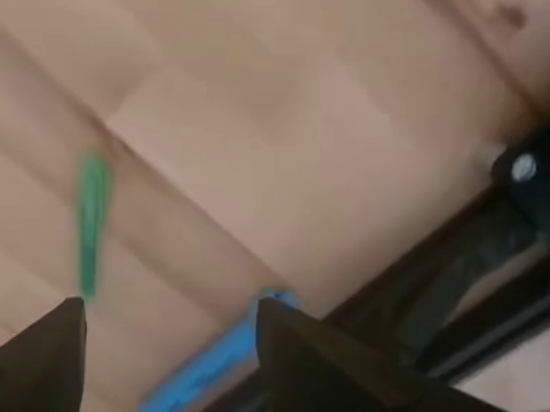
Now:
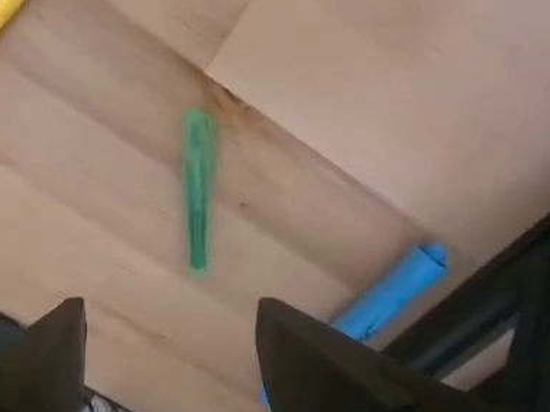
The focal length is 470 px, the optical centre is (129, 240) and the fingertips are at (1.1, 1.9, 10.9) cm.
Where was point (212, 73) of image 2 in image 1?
[110, 126]
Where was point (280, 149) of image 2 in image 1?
[165, 197]
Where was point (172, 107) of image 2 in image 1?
[73, 150]
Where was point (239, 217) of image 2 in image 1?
[126, 252]
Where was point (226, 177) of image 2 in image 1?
[116, 217]
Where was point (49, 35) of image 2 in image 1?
out of view
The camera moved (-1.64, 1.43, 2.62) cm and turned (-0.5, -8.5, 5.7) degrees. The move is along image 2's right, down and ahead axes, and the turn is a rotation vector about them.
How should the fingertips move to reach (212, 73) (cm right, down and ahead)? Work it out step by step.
Same point in image 1: (110, 126)
Lens distortion: small
Corrected for the turn = (110, 126) rotated by (0.5, 8.5, -5.7) degrees = (168, 120)
Disparity in y = 120 - 73 = 47 px
Pixels from centre = 120 - 240 = -120 px
Depth = (focal length × move down - pixels from centre × move ahead) / disparity = (470 × 1.43 - (-120) × 2.62) / 47 = (672.1 - (-314.4)) / 47 = 986.5 / 47 = 21.0 cm
Right of the camera = (x - centre x) × depth / focal length = (212 - 129) × 21.0 / 470 = 3.7 cm
Down from the camera = (y - centre y) × depth / focal length = (73 - 240) × 21.0 / 470 = -7.5 cm
Offset = (right, down, depth) - fingertips = (3.7, -7.5, 21.0) - (1.1, 1.9, 10.9) = (2.6, -9.4, 10.1) cm
Between the fingers? no
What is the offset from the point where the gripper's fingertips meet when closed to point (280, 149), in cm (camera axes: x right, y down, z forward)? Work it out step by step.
Same point in image 1: (165, 197)
Lens distortion: small
Corrected for the turn = (165, 197) rotated by (0.5, 8.5, -5.7) degrees = (232, 185)
Disparity in x = 232 - 280 = -48 px
Pixels from centre = 232 - 129 = 103 px
Depth = (focal length × move right - pixels from centre × move ahead) / disparity = (470 × (-1.64) - 103 × 2.62) / (-48) = (-770.8 - 269.86) / (-48) = -1040.66 / (-48) = 21.7 cm
Right of the camera = (x - centre x) × depth / focal length = (280 - 129) × 21.7 / 470 = 7.0 cm
Down from the camera = (y - centre y) × depth / focal length = (149 - 240) × 21.7 / 470 = -4.2 cm
Offset = (right, down, depth) - fingertips = (7.0, -4.2, 21.7) - (1.1, 1.9, 10.9) = (5.9, -6.1, 10.8) cm
Between the fingers? no
